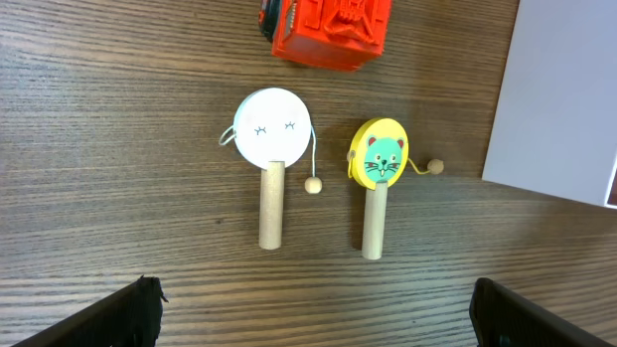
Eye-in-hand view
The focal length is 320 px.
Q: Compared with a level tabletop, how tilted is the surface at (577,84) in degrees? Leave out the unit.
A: 87
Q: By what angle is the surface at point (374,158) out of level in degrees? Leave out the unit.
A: 16
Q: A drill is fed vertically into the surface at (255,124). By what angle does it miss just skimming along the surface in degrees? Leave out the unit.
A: 83
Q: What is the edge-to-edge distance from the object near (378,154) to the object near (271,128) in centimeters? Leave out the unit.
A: 1.9
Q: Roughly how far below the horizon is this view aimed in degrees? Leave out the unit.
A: 72
